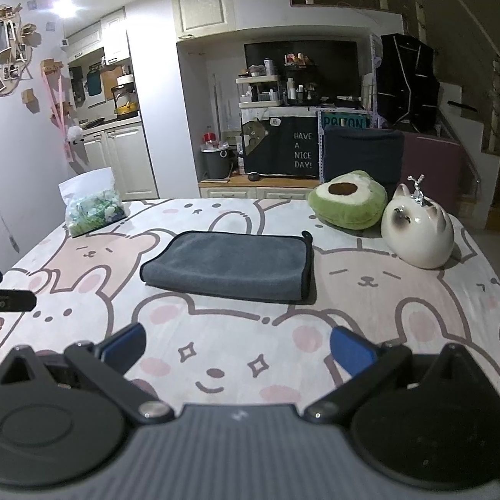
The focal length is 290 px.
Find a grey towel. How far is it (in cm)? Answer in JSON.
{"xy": [220, 264], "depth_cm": 52.1}
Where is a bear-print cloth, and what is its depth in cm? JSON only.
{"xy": [212, 349], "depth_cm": 38.1}
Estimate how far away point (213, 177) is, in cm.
238.7
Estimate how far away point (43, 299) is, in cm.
50.6
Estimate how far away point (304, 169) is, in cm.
214.6
